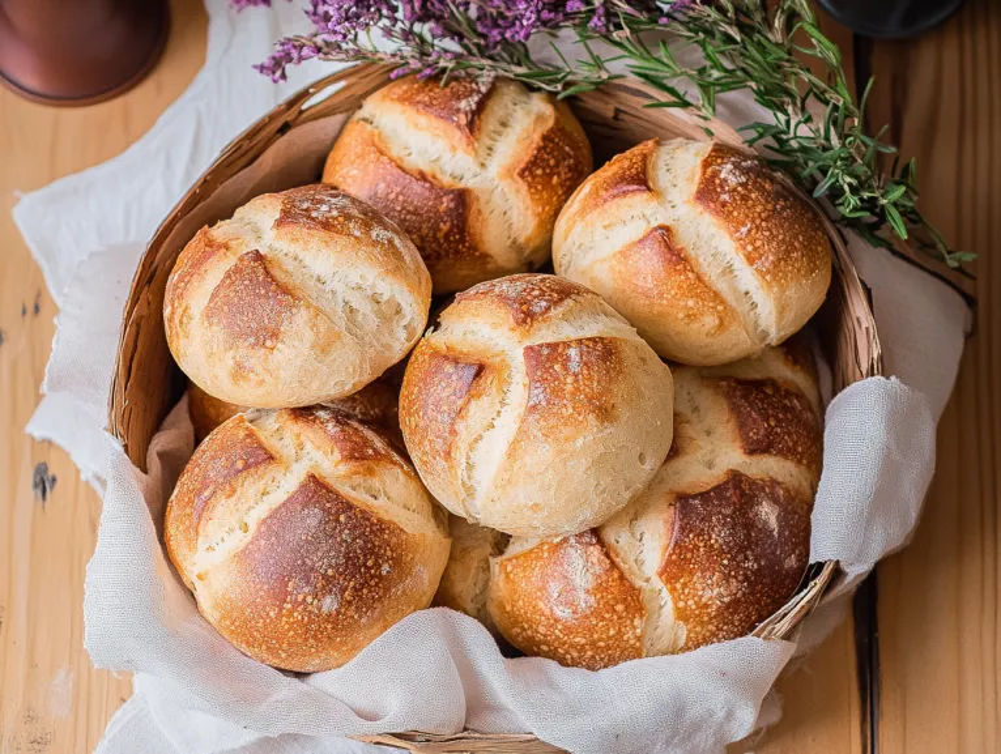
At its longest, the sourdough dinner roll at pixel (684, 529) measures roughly 4.5 inches.
